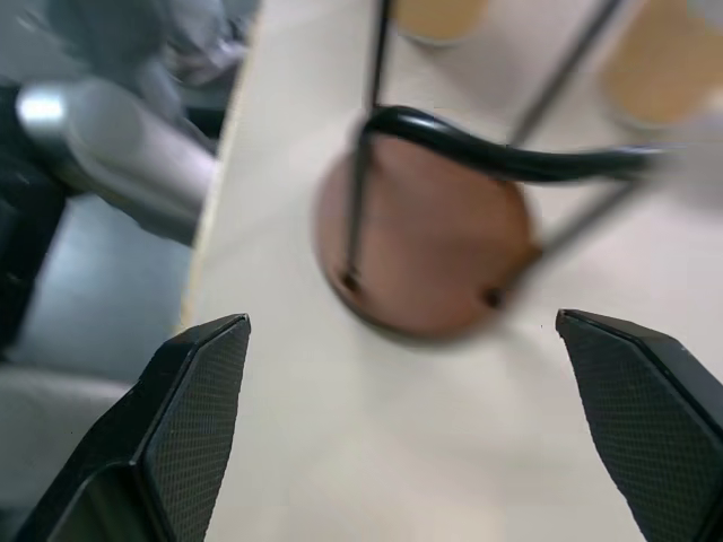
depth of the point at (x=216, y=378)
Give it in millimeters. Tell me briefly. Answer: The point at (x=216, y=378) sits about 81 mm away.
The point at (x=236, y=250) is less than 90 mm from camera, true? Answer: No.
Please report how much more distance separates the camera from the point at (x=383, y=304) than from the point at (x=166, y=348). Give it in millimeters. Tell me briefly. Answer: Roughly 121 mm.
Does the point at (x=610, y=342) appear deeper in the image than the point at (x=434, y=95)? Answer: No.
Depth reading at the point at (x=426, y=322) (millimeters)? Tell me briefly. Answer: Its depth is about 198 mm.
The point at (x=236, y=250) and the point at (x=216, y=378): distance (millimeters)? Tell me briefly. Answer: It comes to 134 mm.
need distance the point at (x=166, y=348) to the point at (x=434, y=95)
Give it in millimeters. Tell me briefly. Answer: It's about 214 mm.
